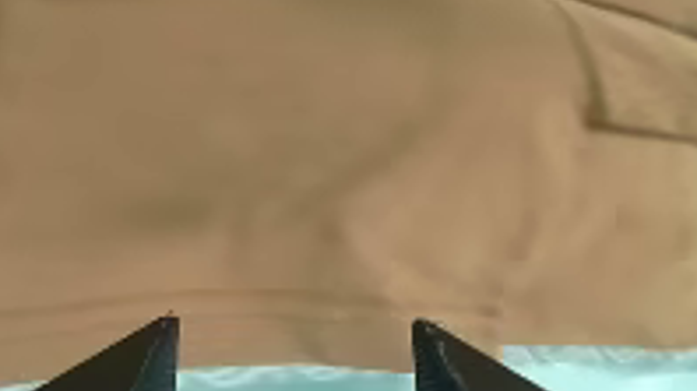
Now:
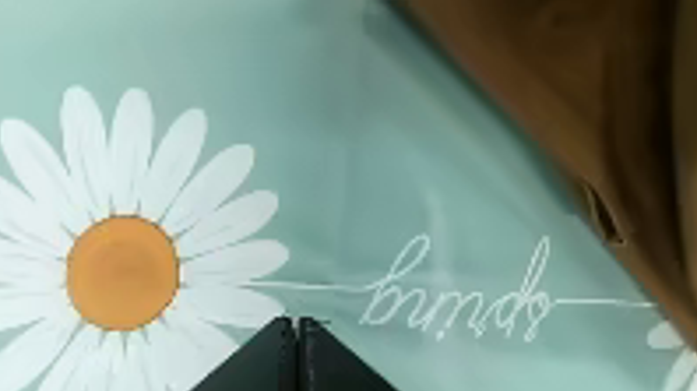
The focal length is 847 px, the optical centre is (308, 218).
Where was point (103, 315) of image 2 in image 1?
out of view
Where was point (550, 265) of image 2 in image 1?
out of view
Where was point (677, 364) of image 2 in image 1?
out of view
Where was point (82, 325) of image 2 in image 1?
out of view
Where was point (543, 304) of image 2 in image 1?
out of view
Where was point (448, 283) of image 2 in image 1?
out of view
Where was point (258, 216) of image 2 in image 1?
out of view
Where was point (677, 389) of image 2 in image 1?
out of view
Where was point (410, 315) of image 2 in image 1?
out of view
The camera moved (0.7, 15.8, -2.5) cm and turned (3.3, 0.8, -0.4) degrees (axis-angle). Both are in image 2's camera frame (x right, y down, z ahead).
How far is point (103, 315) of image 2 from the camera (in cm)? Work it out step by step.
Match in image 1: out of view, so can't triangulate
Depth by eye ≈ 27.1 cm
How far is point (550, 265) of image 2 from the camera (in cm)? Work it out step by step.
Match in image 1: out of view, so can't triangulate
Depth by eye ≈ 36.5 cm
